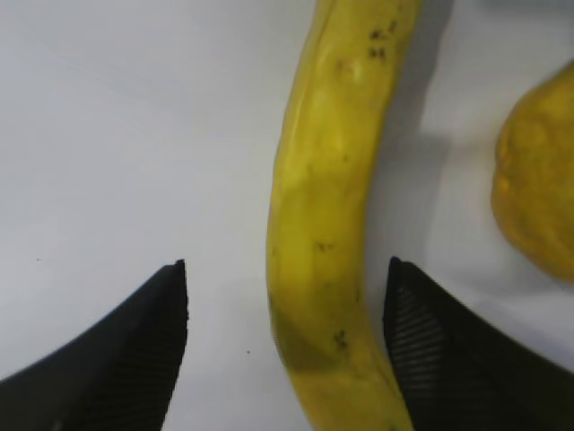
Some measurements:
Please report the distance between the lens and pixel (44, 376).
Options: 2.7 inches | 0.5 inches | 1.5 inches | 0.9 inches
2.7 inches
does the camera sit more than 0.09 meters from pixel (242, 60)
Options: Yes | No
Yes
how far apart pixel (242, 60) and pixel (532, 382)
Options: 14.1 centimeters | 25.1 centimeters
14.1 centimeters
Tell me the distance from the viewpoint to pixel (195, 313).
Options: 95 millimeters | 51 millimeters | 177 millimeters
177 millimeters
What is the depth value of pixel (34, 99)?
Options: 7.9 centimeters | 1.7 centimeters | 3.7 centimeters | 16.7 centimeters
16.7 centimeters
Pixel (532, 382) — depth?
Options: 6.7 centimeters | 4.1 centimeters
6.7 centimeters
